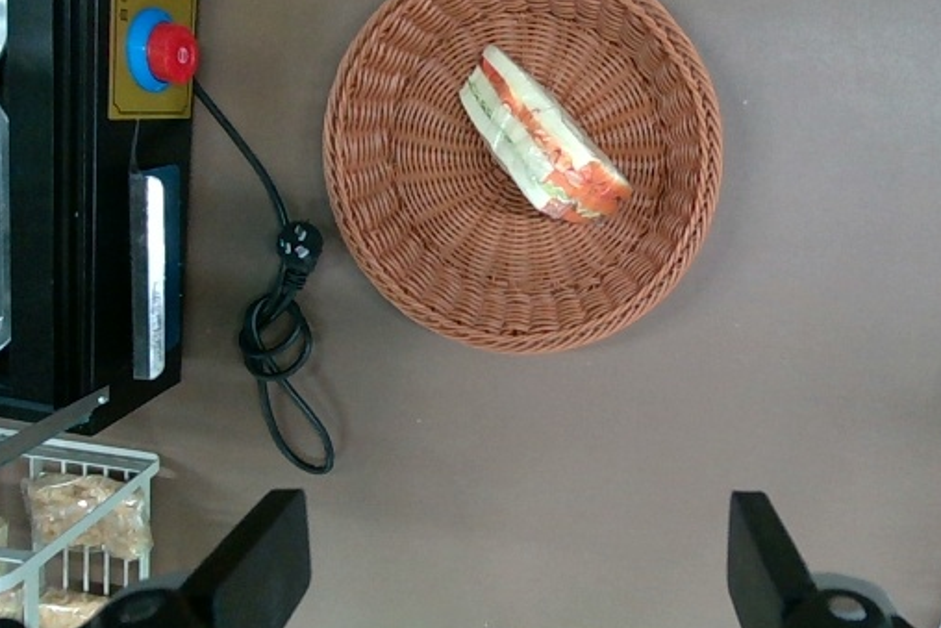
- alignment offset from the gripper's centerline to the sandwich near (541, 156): left by 0.4 inches, up by 3.0 inches
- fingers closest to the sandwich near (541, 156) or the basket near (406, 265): sandwich
